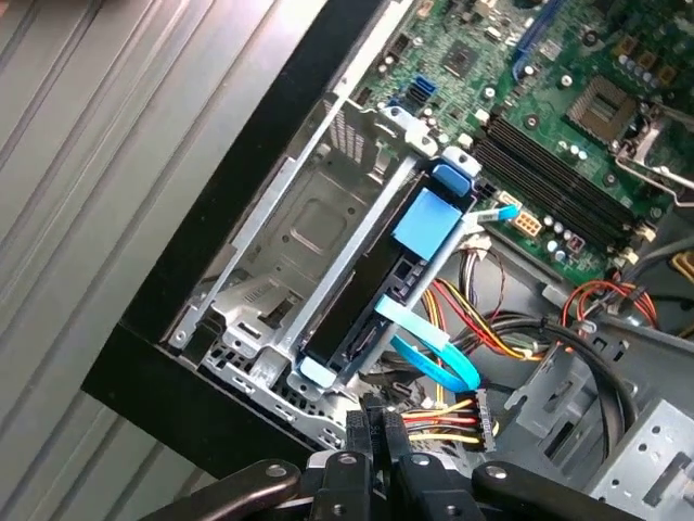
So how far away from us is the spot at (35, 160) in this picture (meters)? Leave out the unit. 0.347
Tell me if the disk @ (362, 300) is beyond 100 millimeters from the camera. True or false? True.
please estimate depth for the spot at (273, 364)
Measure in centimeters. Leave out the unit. 20.1
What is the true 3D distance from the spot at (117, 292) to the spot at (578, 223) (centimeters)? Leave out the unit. 37.3
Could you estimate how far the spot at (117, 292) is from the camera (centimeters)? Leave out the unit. 35.6
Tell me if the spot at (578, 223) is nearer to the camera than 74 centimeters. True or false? True.
